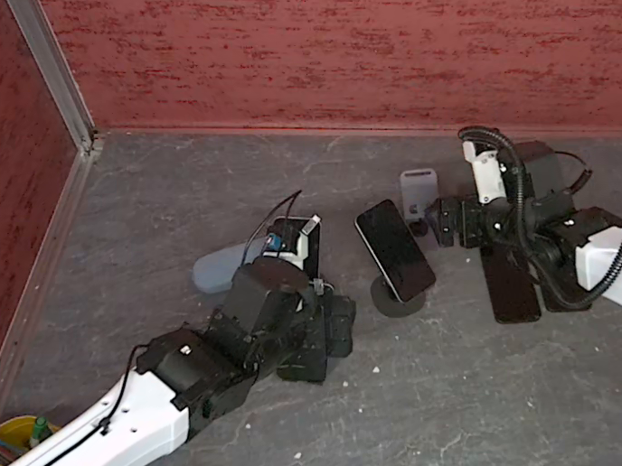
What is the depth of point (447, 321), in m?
0.993
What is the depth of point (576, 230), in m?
0.669
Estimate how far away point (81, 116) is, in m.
1.221
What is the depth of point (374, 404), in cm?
90.8
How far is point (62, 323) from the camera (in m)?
0.983
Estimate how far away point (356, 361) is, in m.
0.947
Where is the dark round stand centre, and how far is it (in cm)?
(387, 302), 97.1 cm
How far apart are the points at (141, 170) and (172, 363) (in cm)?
69.7
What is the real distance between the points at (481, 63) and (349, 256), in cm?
40.6
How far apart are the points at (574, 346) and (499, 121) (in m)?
0.461
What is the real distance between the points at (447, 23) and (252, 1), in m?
0.314
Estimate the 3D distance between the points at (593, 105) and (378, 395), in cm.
66.9
